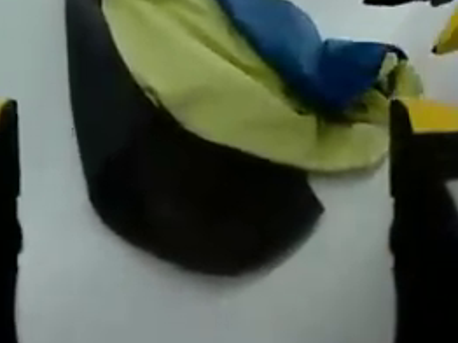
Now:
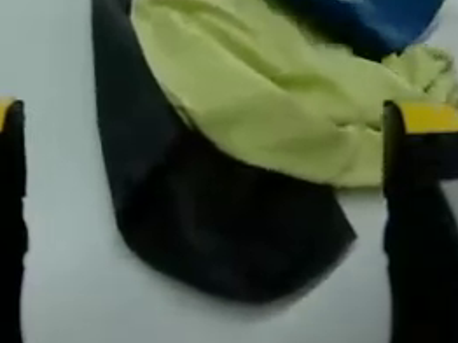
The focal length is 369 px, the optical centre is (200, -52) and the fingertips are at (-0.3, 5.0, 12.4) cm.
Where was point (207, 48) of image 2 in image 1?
[174, 36]
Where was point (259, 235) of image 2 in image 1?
[229, 212]
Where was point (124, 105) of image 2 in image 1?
[97, 91]
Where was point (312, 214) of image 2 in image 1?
[278, 191]
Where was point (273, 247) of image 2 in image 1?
[244, 223]
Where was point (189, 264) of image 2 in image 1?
[164, 240]
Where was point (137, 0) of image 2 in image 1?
out of view
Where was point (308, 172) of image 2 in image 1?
[276, 154]
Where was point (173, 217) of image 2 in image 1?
[147, 196]
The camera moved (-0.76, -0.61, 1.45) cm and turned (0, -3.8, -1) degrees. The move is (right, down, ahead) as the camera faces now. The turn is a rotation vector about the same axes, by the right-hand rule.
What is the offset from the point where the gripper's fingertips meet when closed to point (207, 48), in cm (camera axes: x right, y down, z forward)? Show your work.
In image 1: (174, 36)
Lens distortion: small
Corrected for the turn = (174, 36) rotated by (0, 3.8, 1) degrees = (197, 36)
Shift in y = 36 - 48 = -12 px
Pixels from centre = 36 - (-52) = 88 px
Depth = (focal length * move down - pixels from centre * move ahead) / shift = (369 * (-0.61) - 88 * 1.45) / (-12) = (-225.09 - 127.6) / (-12) = -352.69 / (-12) = 29.4 cm
Right of the camera ≈ 0.5 cm
Down from the camera ≈ 8.2 cm
Offset = (right, down, depth) - fingertips = (0.5, 8.2, 29.4) - (-0.3, 5.0, 12.4) = (0.8, 3.2, 17.0) cm
Would closing now pinch that exact spot? no
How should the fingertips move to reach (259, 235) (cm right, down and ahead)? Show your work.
In image 1: (229, 212)
Lens distortion: too large to triangulate
Estimated depth ≈ 16.1 cm
Right of the camera ≈ 3.4 cm
Down from the camera ≈ 16.4 cm
Offset = (right, down, depth) - fingertips = (3.4, 16.4, 16.1) - (-0.3, 5.0, 12.4) = (3.7, 11.4, 3.7) cm
Would closing now pinch that exact spot? no
